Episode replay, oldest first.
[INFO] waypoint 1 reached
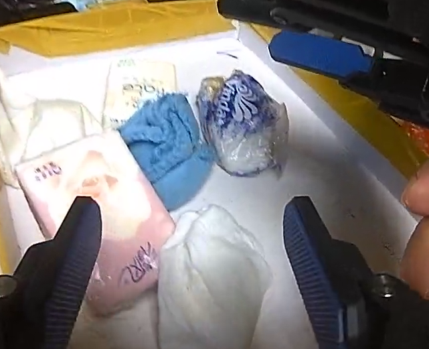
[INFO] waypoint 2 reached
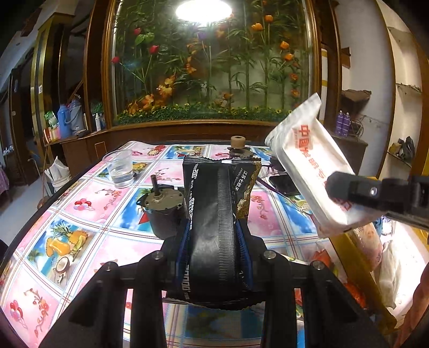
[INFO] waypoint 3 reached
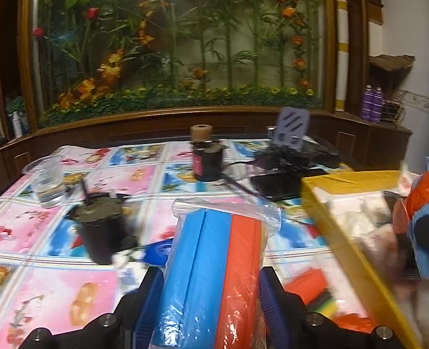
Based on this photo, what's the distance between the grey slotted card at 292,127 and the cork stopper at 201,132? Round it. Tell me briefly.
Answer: Roughly 0.17 m.
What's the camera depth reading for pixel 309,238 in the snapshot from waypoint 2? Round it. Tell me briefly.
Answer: It's roughly 0.22 m from the lens.
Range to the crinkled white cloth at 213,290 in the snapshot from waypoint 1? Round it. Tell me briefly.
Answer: I'd estimate 0.17 m.
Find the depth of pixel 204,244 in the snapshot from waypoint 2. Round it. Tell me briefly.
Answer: Looks like 0.09 m.
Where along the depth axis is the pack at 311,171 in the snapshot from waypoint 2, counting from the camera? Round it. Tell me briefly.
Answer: About 0.11 m from the camera.
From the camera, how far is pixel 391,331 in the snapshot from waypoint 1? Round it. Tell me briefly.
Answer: Depth: 0.07 m.
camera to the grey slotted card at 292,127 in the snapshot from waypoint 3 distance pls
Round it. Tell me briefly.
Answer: 0.42 m.
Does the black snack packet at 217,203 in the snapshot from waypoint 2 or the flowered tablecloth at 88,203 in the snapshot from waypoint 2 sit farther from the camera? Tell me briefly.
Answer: It's the flowered tablecloth.
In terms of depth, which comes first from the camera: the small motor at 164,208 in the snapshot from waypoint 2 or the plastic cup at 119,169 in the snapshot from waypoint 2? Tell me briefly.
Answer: The small motor is in front.
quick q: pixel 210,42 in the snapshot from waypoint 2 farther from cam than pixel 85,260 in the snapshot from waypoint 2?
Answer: Yes.
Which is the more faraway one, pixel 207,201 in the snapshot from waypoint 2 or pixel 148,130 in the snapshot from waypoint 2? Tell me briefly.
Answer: Pixel 148,130 in the snapshot from waypoint 2 is the more distant one.
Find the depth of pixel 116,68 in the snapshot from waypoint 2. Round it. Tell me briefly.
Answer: Maybe 1.02 m.
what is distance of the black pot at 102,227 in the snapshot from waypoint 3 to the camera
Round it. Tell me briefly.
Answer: Close to 0.22 m.
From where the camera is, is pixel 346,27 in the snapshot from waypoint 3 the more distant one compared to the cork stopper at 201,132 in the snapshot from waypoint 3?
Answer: Yes.
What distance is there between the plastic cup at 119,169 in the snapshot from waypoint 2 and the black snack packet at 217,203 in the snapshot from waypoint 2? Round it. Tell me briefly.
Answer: Close to 0.31 m.
